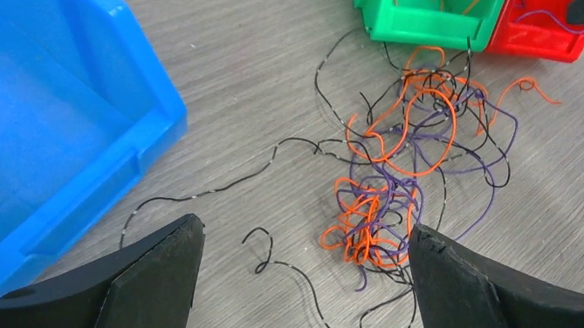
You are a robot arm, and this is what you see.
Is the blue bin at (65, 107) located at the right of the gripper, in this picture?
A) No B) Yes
A) No
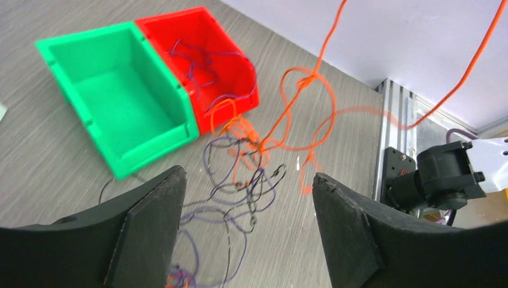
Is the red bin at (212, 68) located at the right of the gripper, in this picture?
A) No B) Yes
A) No
